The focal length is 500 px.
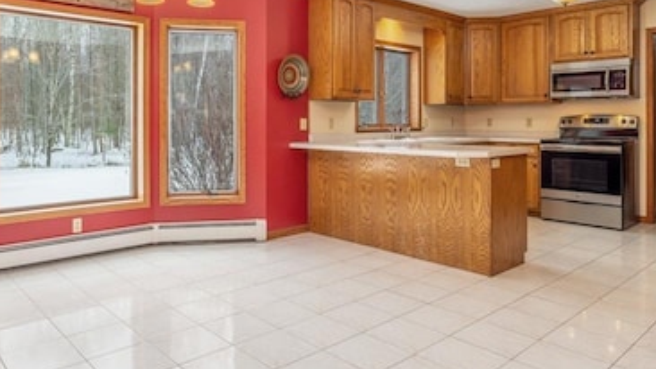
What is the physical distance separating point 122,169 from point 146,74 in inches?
35.6

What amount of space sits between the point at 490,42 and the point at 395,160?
10.3 feet

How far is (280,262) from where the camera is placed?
13.6 feet

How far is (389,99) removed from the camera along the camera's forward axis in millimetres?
6388

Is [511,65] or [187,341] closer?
[187,341]

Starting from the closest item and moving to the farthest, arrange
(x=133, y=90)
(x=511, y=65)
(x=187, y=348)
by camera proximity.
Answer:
(x=187, y=348)
(x=133, y=90)
(x=511, y=65)

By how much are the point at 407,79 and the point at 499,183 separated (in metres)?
3.02

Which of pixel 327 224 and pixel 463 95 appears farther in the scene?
pixel 463 95

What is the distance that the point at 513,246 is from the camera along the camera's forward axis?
4.24 metres

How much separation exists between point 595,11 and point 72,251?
5.98 m

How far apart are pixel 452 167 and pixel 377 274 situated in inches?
40.8

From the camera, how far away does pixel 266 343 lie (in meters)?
2.68

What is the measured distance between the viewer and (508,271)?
4.14 metres

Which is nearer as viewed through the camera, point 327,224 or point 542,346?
point 542,346

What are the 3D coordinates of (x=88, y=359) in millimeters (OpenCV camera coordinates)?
(-1184, 857, 2396)

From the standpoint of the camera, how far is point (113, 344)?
8.42ft

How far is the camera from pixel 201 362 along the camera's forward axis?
2.44m

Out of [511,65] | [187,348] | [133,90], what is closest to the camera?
[187,348]

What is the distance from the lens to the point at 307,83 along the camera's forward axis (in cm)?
488

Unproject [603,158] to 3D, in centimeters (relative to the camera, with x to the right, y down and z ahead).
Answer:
(280, -30, 564)

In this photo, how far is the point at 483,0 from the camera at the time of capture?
5.72 m

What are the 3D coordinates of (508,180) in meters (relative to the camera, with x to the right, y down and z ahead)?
(1.37, -0.05, 4.14)

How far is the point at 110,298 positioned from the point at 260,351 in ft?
4.11
